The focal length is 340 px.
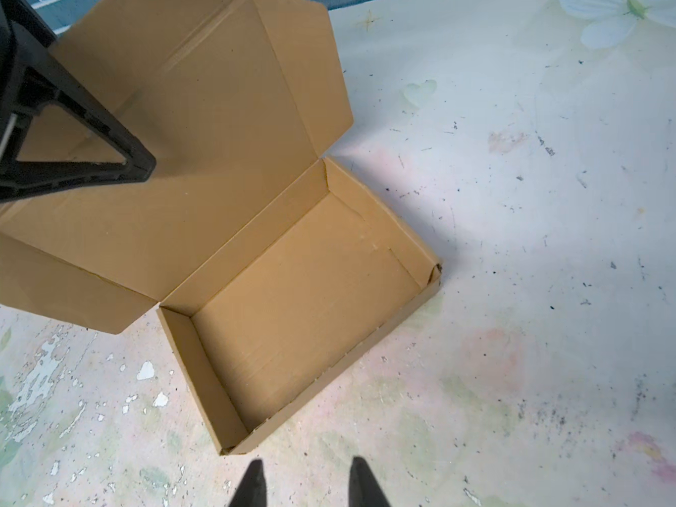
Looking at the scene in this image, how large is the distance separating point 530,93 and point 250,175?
267 millimetres

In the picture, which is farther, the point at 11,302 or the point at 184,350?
the point at 184,350

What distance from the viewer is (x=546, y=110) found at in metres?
0.334

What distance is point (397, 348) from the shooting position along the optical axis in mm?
274

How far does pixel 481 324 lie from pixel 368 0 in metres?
0.437

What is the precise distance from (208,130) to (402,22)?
315 millimetres

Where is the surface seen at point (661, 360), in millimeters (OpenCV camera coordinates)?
(204, 64, 236)

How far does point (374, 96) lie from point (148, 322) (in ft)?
1.109

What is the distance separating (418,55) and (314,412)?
36.5 centimetres

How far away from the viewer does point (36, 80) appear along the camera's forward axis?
130 millimetres

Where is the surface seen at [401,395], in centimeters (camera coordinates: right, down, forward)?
(4.7, 10.2, 25.9)

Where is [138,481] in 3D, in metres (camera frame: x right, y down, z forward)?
(-0.180, 0.192, 0.275)

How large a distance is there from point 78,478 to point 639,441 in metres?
0.449

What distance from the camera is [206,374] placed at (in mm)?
280

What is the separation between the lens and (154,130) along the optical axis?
8.02 inches

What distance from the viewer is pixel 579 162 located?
306mm

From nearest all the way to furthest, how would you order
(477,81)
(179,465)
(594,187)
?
1. (179,465)
2. (594,187)
3. (477,81)

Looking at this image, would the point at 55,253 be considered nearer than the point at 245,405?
Yes

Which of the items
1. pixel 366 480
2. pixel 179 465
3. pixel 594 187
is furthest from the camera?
pixel 594 187

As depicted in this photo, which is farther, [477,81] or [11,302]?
[477,81]

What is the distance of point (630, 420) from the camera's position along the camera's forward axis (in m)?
0.225

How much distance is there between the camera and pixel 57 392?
13.24 inches

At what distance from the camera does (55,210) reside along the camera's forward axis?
0.643 feet
